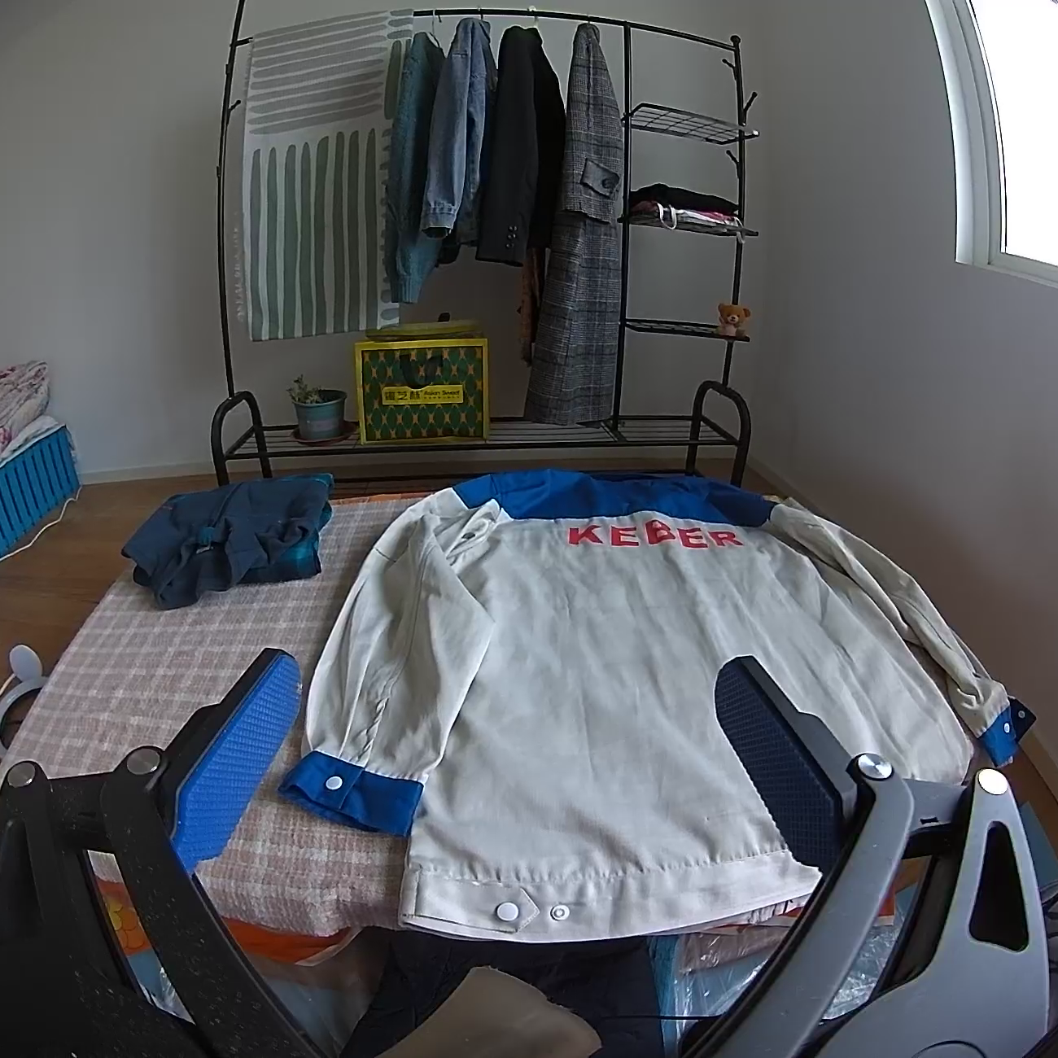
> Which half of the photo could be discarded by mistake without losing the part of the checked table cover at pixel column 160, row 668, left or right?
right
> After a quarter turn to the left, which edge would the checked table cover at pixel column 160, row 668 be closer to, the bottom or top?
bottom
